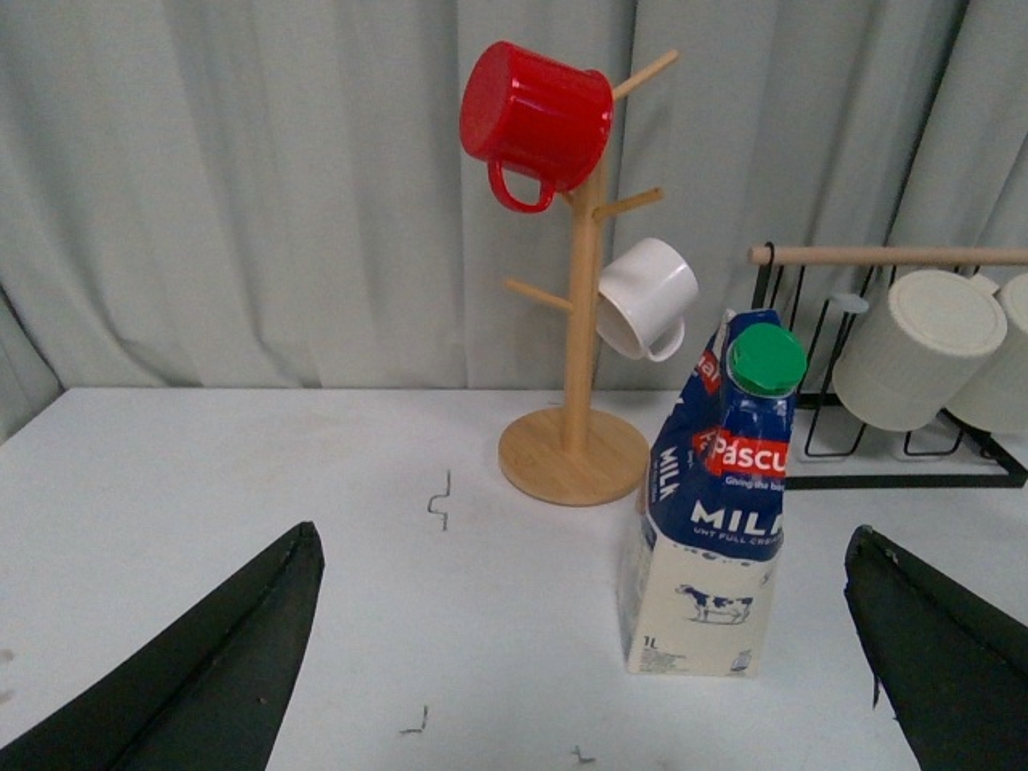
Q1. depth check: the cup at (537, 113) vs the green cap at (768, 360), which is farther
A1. The cup.

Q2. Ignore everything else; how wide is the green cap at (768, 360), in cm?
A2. 3 cm.

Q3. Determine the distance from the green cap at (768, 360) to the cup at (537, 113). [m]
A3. 0.19 m.

